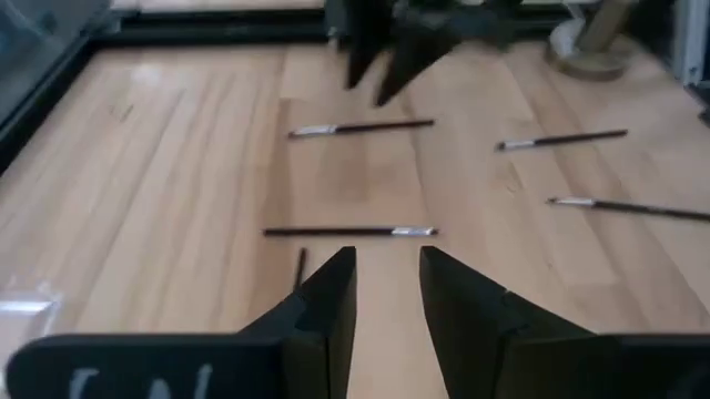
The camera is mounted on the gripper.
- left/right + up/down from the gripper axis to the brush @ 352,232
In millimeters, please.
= 15 left, 66 down
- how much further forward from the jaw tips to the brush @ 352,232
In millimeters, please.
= 169
